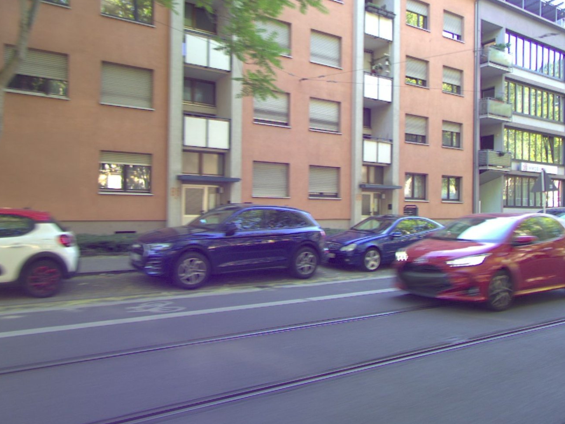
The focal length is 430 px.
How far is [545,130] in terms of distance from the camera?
29.8 metres

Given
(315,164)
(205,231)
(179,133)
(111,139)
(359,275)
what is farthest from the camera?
(315,164)

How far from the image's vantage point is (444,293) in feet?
25.2

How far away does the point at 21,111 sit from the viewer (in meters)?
12.7

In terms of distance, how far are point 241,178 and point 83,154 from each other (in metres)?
5.91

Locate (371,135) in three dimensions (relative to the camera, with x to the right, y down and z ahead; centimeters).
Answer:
(456, -380, 2236)

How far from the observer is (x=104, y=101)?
14.1 meters

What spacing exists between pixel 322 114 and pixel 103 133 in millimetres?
9595

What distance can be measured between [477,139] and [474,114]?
3.18m

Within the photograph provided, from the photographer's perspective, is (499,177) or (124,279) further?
(499,177)

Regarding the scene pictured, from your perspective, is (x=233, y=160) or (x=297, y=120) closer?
(x=233, y=160)

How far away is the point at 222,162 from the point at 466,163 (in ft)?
50.0

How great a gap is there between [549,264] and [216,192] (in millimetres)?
11732

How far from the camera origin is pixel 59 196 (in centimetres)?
1342

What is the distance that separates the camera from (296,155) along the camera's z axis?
18522mm

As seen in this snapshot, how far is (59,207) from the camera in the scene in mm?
13437

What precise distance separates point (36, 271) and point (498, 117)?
2606 cm

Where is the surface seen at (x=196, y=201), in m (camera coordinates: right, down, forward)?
(-3.31, -0.39, 16.35)

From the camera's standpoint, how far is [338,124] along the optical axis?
19.9m

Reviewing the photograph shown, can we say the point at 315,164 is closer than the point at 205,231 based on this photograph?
No

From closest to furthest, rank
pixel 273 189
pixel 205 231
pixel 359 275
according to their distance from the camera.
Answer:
pixel 205 231
pixel 359 275
pixel 273 189

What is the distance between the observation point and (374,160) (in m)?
21.2

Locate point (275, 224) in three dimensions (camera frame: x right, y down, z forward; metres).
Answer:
(-0.16, 0.27, 9.66)
